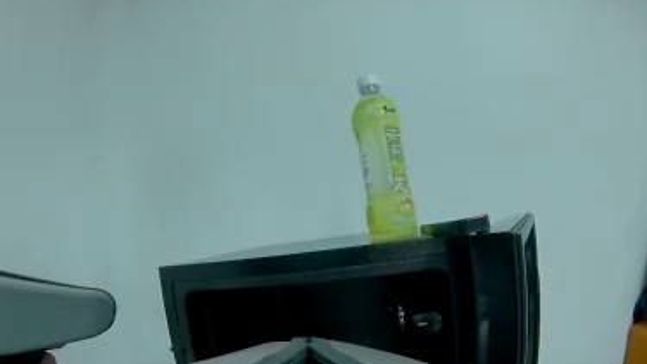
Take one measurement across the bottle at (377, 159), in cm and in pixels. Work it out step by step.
Physical size ≈ 5.2 cm
Edges: (361, 163), (403, 155)
Size in pixels = √((403 − 361)² + (163 − 155)²) = 43 px
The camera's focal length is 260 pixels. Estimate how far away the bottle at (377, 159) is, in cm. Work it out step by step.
Distance = focal length × physical size / size in pixels = 260 × 5.2 / 43 = 31.4 cm
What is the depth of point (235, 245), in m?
0.688
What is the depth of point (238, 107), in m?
0.703
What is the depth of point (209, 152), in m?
0.707
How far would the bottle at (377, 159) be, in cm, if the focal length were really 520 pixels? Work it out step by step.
Distance = focal length × physical size / size in pixels = 520 × 5.2 / 43 = 62.9 cm
